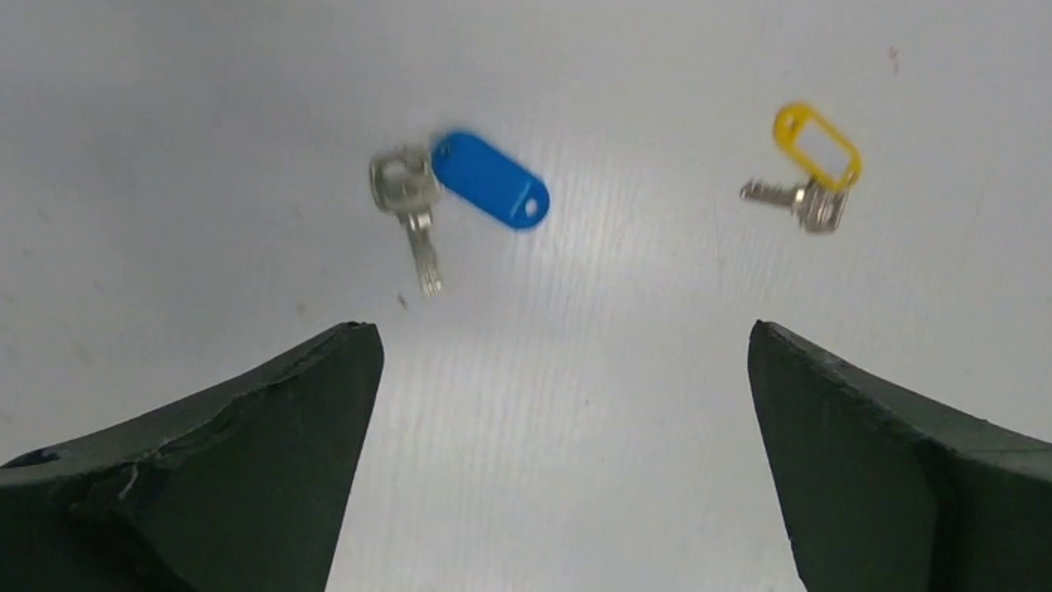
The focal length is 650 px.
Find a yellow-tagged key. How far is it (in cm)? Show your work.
Position in the image: (811, 140)
Edges: (801, 165), (834, 128)
Size in pixels = √((834 − 801)² + (165 − 128)²) = 50 px
Actual size ≈ 2.3 cm
Depth = focal length × actual size ÷ size in pixels = 650 × 2.3 ÷ 50 = 29.9 cm
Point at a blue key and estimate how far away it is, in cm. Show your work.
Position in the image: (481, 175)
Edges: (434, 144), (543, 216)
Size in pixels = √((543 − 434)² + (216 − 144)²) = 131 px
Actual size ≈ 4.9 cm
Depth = focal length × actual size ÷ size in pixels = 650 × 4.9 ÷ 131 = 24.3 cm
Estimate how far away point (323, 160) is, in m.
0.224
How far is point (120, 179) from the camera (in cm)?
20.5
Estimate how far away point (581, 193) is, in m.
0.256
